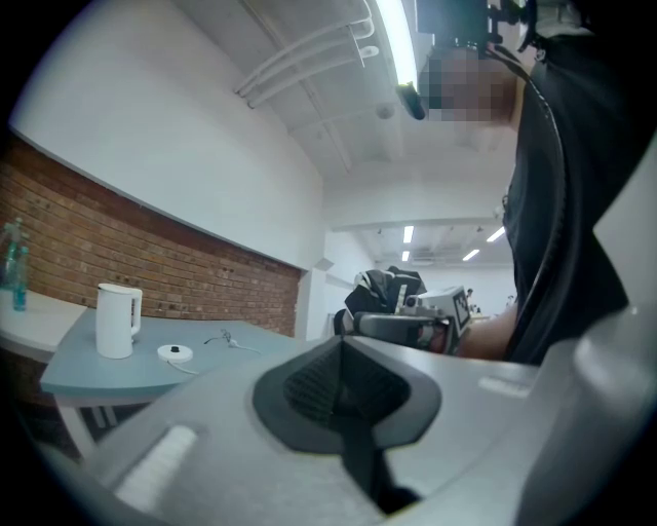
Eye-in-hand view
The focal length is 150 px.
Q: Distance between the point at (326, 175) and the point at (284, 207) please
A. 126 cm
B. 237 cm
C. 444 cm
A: A. 126 cm
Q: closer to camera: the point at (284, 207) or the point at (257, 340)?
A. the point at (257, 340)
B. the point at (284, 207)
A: A. the point at (257, 340)
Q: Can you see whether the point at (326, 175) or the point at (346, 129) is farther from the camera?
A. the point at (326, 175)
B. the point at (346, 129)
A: A. the point at (326, 175)
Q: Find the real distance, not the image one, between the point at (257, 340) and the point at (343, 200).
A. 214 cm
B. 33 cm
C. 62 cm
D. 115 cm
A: A. 214 cm
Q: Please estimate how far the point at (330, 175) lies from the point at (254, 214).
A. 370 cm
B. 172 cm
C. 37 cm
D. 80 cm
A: B. 172 cm
